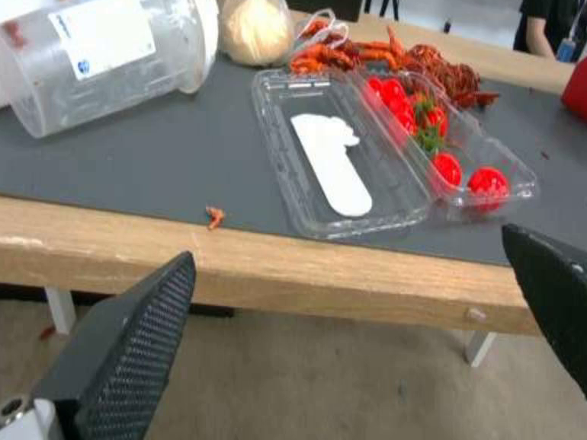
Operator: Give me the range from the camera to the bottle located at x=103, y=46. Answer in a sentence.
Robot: By my estimate, the bottle located at x=103, y=46 is 10.3 inches from the camera.
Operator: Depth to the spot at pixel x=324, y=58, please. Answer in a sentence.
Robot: Measured from the camera, the spot at pixel x=324, y=58 is 17.8 inches away.
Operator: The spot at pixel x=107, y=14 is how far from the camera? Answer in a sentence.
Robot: The spot at pixel x=107, y=14 is at a depth of 10.4 inches.
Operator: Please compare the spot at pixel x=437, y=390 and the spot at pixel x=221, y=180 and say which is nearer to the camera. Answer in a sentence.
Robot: Comparing the spot at pixel x=437, y=390 and the spot at pixel x=221, y=180, the smaller distance from the camera belongs to the spot at pixel x=221, y=180.
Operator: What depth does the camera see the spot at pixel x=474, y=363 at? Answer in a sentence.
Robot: The camera depth at the spot at pixel x=474, y=363 is 46.0 inches.
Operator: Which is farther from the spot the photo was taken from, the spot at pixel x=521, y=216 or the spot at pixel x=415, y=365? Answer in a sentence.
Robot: Of the two, the spot at pixel x=521, y=216 and the spot at pixel x=415, y=365, the farther is the spot at pixel x=415, y=365.
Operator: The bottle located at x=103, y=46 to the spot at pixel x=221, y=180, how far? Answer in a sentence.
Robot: Going straight from the bottle located at x=103, y=46 to the spot at pixel x=221, y=180 covers 4.1 inches.
